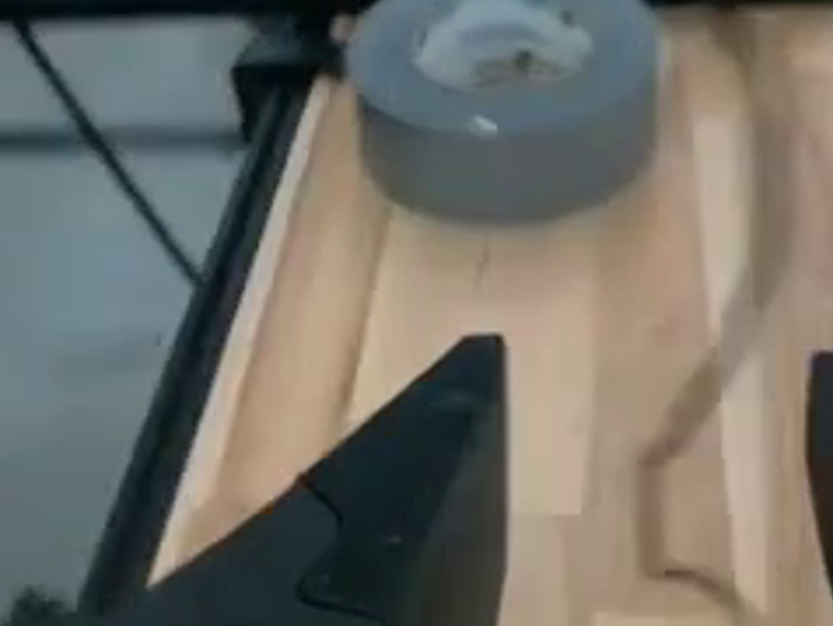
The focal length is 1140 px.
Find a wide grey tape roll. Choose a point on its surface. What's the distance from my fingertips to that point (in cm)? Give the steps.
Where the fingertips would meet: at (668, 391), depth ≈ 10.9 cm
Wide grey tape roll: at (502, 57), depth ≈ 53.5 cm
Ahead = object depth - fingertip depth = 53.5 - 10.9 = 42.6 cm
Right of the fingertips ≈ -3.7 cm
Down from the fingertips ≈ -8.5 cm
Distance = √(ahead² + right² + down²) = √(42.6² + (-3.7)² + (-8.5)²) = 43.6 cm
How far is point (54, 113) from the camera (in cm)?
184.6
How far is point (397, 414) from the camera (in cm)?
8.7
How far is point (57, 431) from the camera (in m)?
1.353
